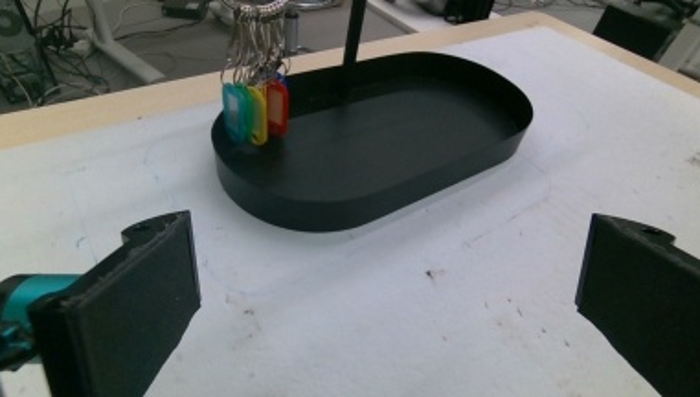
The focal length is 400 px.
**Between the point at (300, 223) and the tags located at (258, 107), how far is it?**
About 0.090 metres

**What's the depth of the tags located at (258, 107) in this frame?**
About 0.285 metres

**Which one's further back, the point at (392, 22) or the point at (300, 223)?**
The point at (392, 22)

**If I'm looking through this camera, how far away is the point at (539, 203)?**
About 0.320 metres

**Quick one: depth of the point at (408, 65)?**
About 0.422 metres

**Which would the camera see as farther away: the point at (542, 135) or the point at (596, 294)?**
The point at (542, 135)

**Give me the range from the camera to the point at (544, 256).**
About 0.280 metres

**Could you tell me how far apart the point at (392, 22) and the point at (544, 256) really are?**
About 2.208 metres

